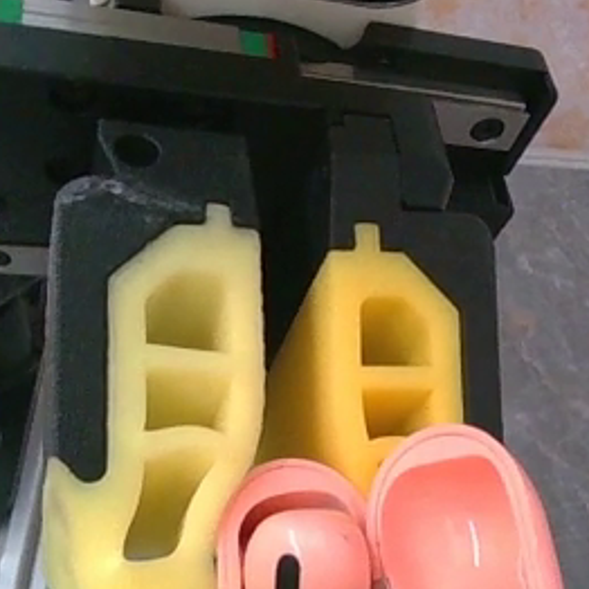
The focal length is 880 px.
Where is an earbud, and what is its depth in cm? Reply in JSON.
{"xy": [306, 558], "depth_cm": 10.2}
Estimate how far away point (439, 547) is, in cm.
11.0
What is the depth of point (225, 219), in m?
0.116
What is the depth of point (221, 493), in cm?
10.9
